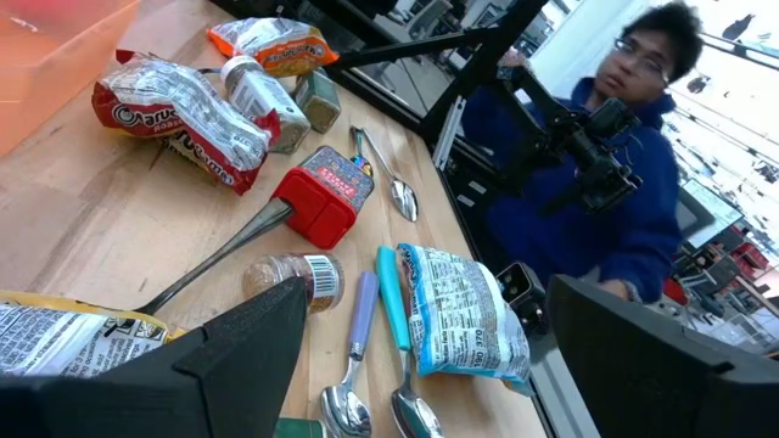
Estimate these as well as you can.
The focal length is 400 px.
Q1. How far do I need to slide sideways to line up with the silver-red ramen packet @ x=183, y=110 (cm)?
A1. 15.2 cm left

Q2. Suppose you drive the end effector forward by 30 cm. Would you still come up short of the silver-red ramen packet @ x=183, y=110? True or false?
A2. False

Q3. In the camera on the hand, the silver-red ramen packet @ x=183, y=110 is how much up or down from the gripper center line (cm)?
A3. 3.7 cm up

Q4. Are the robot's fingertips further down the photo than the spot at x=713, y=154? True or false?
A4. True

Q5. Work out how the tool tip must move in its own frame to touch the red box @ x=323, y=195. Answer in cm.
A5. 6.6 cm left, 3.0 cm down and 20.2 cm forward

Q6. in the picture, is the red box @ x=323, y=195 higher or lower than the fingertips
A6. Higher

